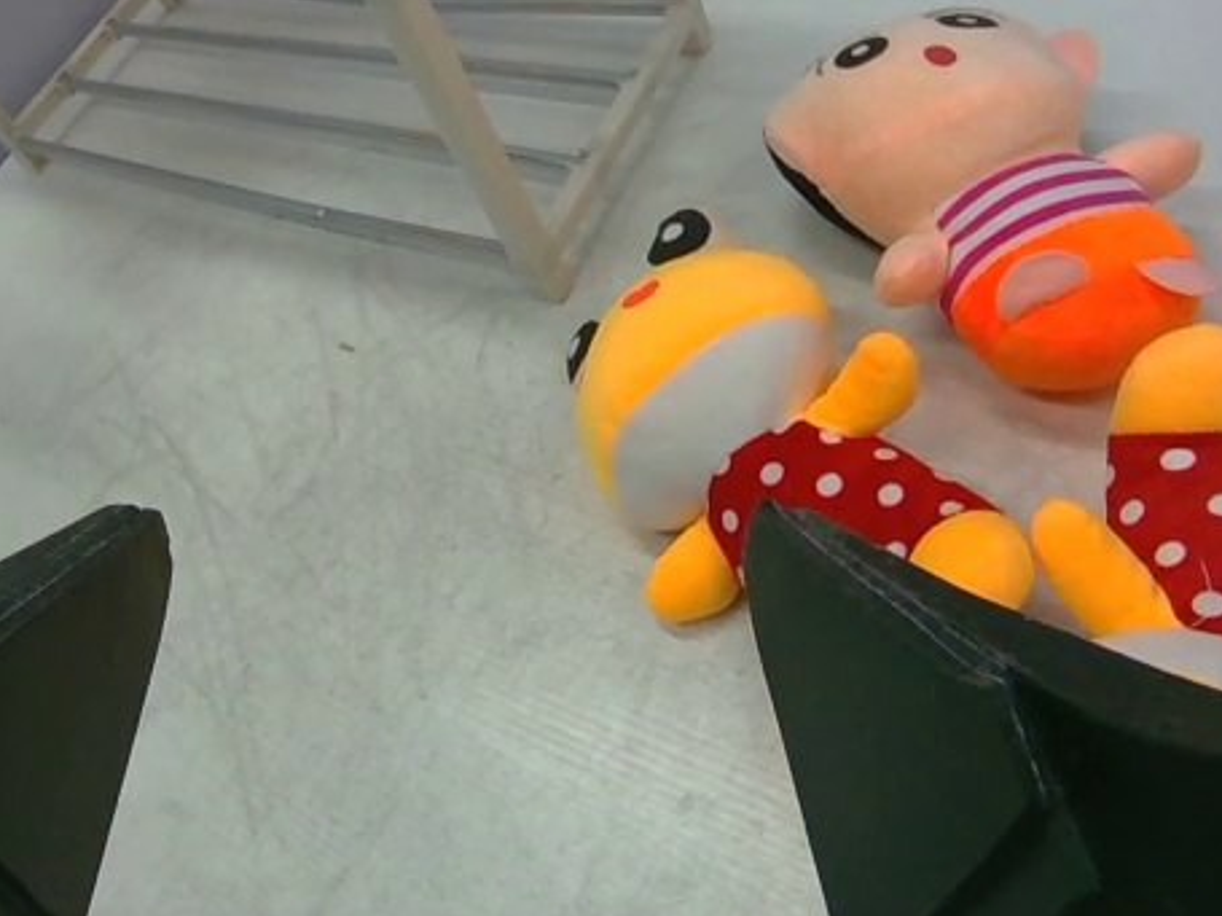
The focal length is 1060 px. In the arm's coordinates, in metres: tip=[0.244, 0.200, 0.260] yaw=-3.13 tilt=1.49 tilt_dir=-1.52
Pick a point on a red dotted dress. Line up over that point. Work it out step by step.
Red dotted dress: at (1217, 511)
Going straight down, the gripper lands at: (752, 863)
Gap right in the image ≈ 0.153 m
Gap up in the image ≈ 0.071 m
Image right, in the arm's axes = (cos(yaw), sin(yaw)) = (cos(-3.13), sin(-3.13)) = (-1.000, -0.012)
Image up, in the arm's axes = (-sin(yaw), cos(yaw)) = (0.012, -1.000)
Move = gap right × image right + gap up × image up = 0.153 × (-1.000, -0.012) + 0.071 × (0.012, -1.000) = (-0.152, -0.073) m
Target = tip + move = (0.244, 0.200) + (-0.152, -0.073) = (0.092, 0.127) m
Distance to move = √((-0.152)² + (-0.073)²) = 0.169 m
Already lined up (within 0.02 m)? 0.169 ≥ 0.02, so no
